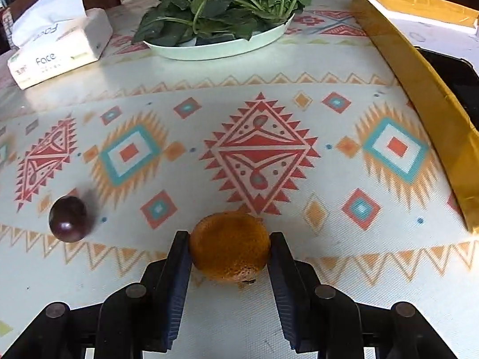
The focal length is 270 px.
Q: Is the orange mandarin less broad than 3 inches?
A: yep
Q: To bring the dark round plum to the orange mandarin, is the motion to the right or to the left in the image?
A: right
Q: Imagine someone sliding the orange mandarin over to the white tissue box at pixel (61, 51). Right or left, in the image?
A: left
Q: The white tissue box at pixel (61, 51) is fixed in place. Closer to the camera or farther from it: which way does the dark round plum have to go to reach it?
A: farther
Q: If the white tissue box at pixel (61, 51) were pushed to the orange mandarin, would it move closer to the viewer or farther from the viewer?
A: closer
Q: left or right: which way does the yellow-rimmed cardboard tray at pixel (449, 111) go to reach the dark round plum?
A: left
